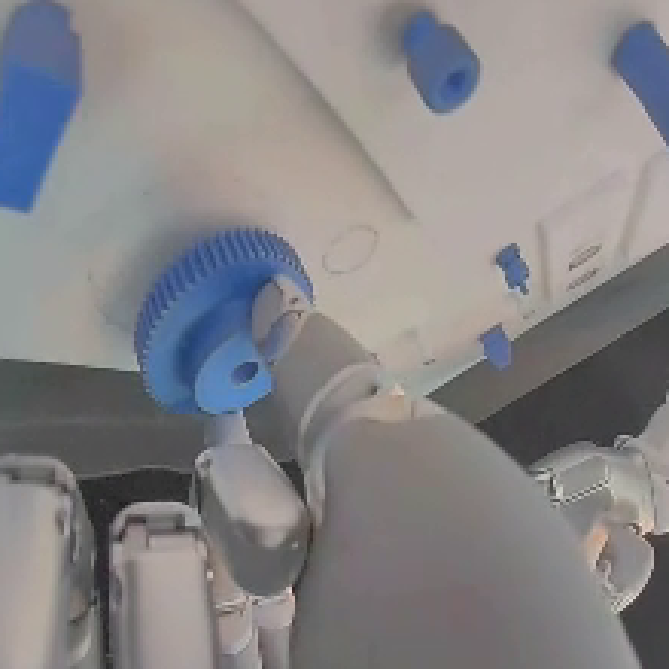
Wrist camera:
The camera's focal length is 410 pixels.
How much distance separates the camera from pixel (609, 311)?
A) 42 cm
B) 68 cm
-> A
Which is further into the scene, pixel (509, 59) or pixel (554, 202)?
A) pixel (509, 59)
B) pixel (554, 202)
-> B
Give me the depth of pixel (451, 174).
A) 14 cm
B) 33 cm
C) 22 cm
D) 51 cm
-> A
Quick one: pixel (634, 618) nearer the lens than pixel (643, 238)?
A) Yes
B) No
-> B
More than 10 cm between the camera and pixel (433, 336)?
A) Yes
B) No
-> A
